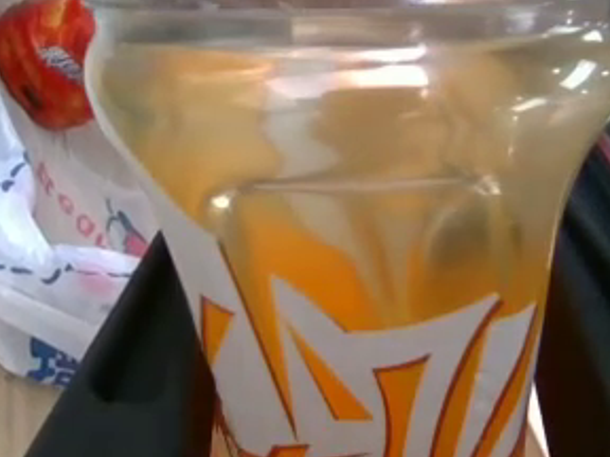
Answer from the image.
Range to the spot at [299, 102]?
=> Roughly 6.8cm.
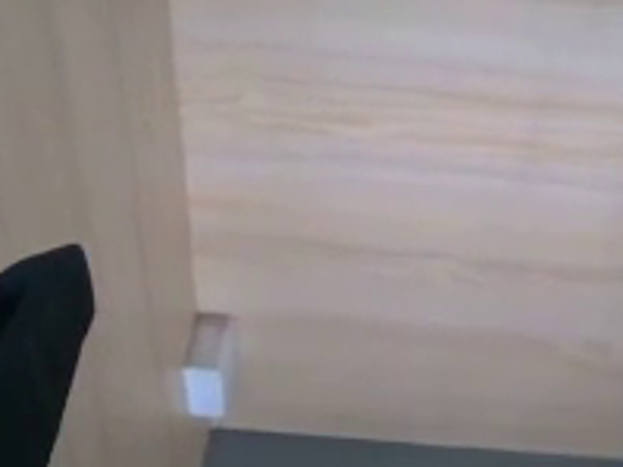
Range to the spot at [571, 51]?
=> Roughly 89.2cm.
